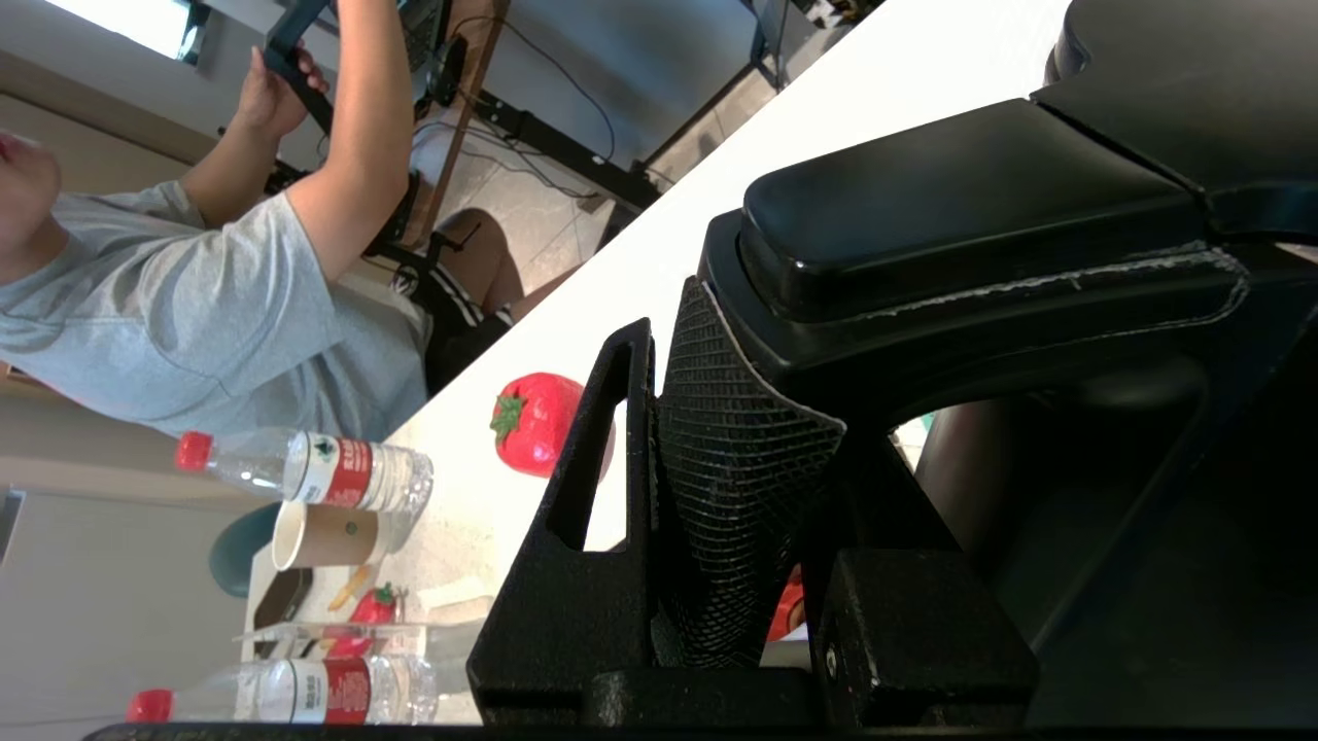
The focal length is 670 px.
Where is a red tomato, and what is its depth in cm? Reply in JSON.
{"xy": [538, 402], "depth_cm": 45.4}
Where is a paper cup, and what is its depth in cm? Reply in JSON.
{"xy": [326, 536], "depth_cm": 64.9}
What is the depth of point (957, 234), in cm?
7.6
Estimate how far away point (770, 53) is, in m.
1.510
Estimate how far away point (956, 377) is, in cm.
7.8
